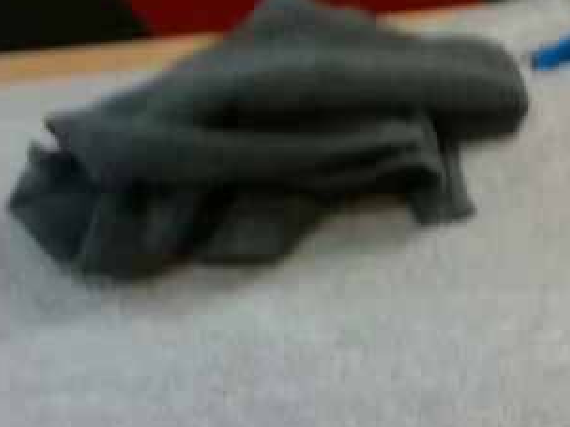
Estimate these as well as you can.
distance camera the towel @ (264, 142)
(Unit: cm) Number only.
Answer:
55.3
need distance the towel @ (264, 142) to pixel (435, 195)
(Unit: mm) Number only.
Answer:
92
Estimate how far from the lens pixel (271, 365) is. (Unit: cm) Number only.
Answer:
51.3
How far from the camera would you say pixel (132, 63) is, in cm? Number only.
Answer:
72.7
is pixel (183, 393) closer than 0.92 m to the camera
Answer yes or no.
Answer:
Yes
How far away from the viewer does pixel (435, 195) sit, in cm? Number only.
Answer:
58.0
